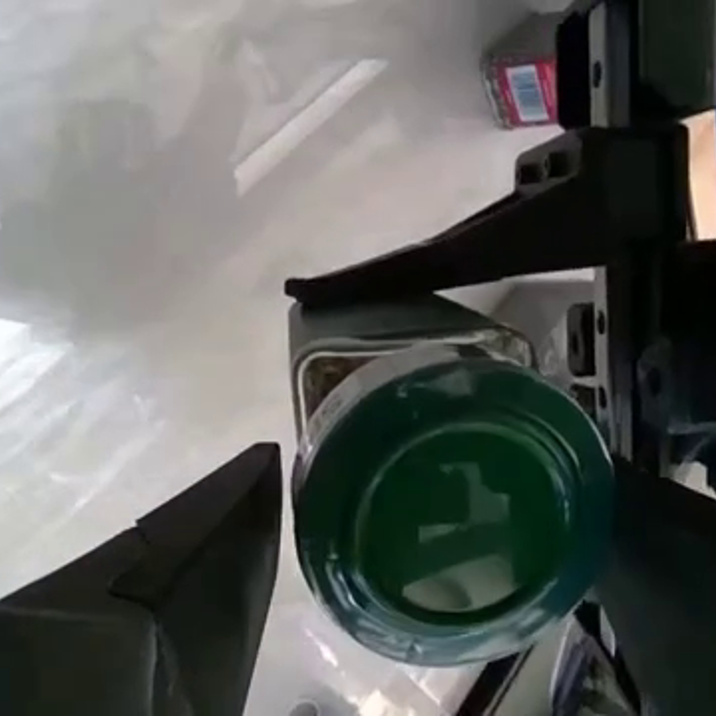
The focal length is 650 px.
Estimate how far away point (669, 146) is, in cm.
13.7
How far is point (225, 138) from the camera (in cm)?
26.7
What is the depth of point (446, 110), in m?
0.361
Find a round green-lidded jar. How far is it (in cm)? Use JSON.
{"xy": [454, 466], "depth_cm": 8.4}
